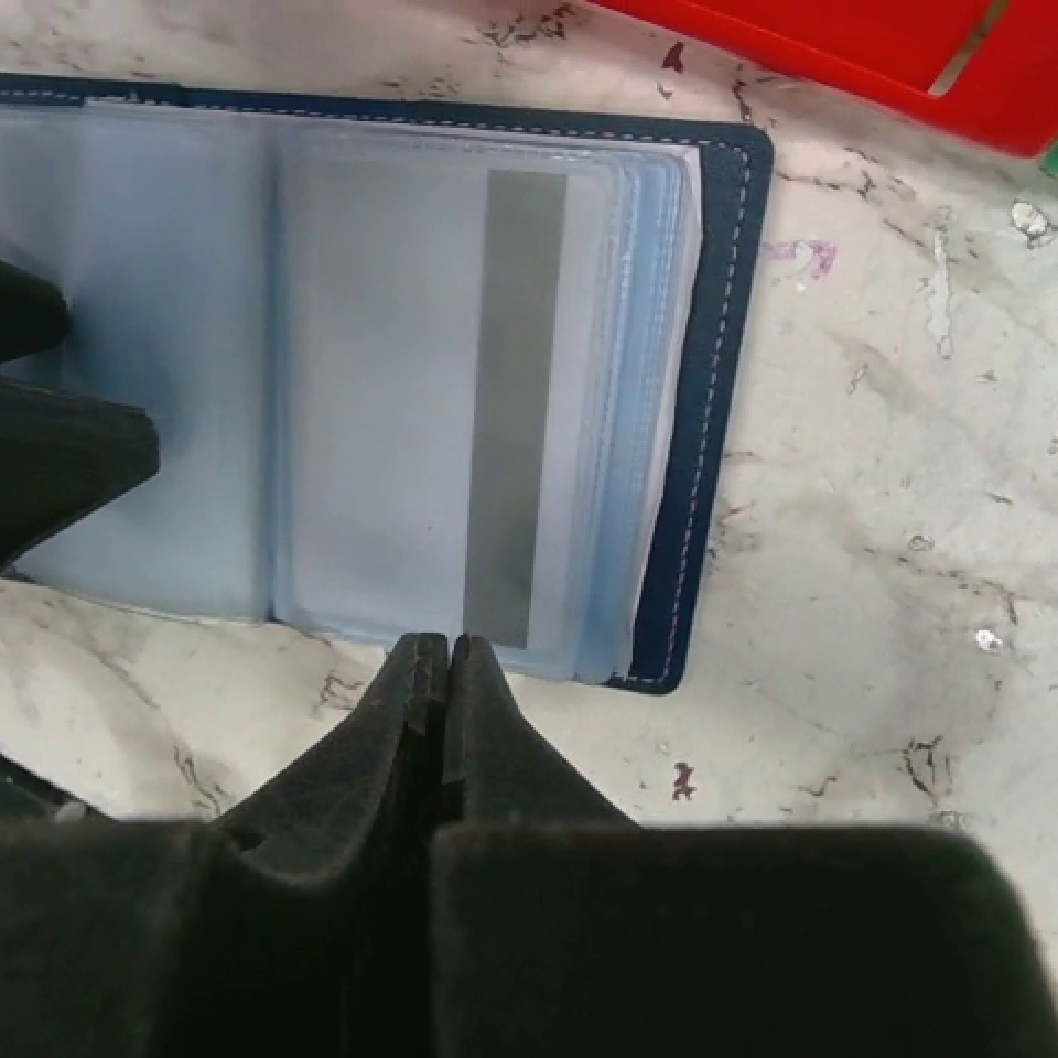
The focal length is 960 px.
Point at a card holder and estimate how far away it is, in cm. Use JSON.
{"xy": [406, 318], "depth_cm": 16.9}
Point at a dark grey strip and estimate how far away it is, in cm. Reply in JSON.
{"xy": [523, 192], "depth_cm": 15.9}
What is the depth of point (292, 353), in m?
0.178
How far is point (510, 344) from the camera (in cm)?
16.6
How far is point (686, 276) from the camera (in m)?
0.157
